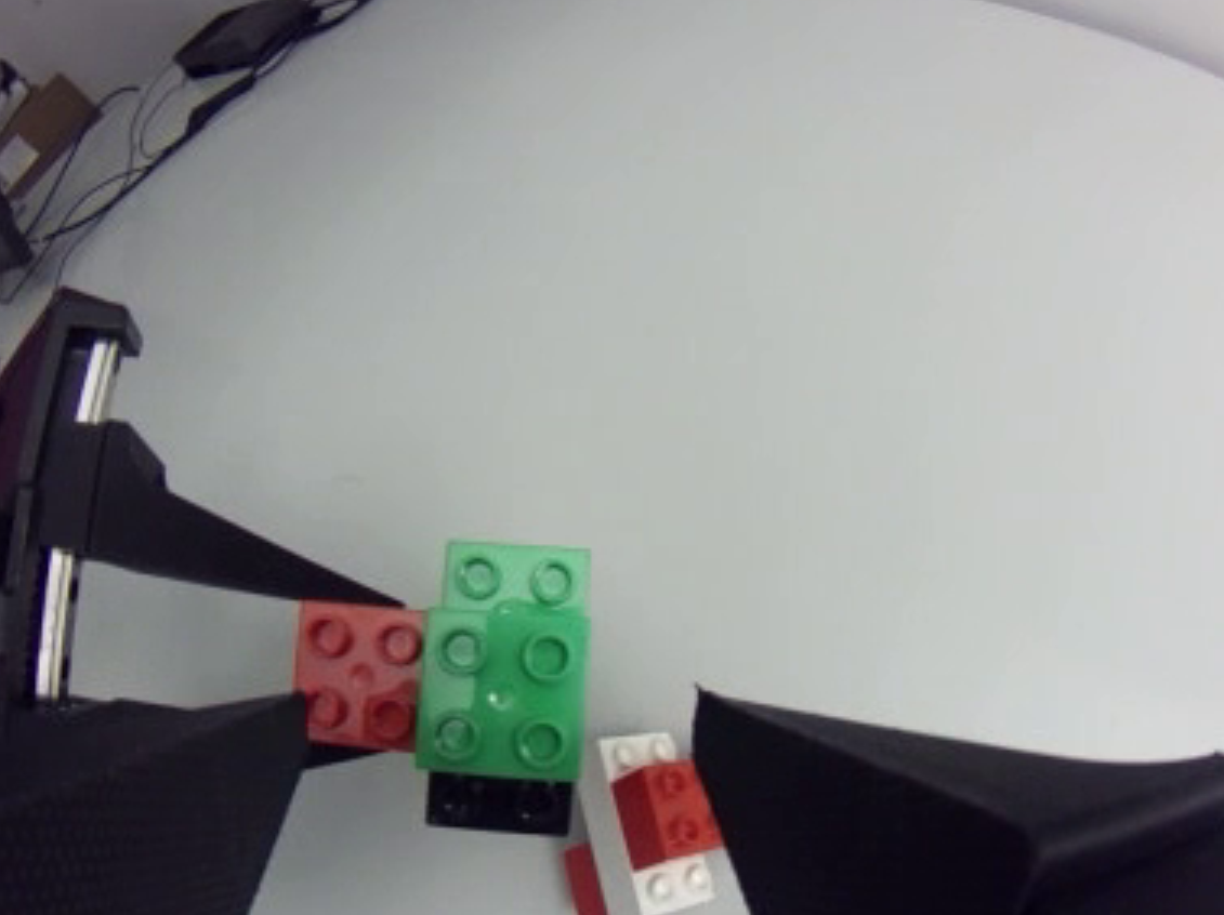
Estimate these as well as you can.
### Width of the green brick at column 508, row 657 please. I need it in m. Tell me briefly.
Roughly 0.030 meters.

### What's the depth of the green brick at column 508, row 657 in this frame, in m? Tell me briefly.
About 0.134 meters.

